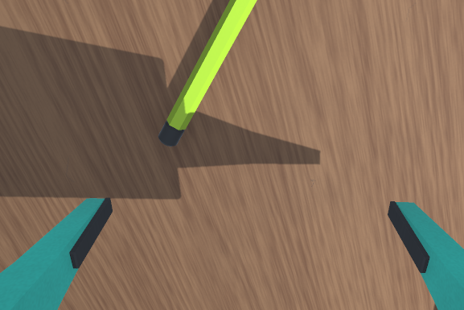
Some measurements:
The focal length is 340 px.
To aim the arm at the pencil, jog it 1.2 cm left and 4.9 cm up.
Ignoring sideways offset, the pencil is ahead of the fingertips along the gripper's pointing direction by 2.4 cm.
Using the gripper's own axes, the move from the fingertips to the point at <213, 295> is 1.8 cm left, 7.3 cm down and 2.5 cm forward.
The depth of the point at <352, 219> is 15.1 cm.
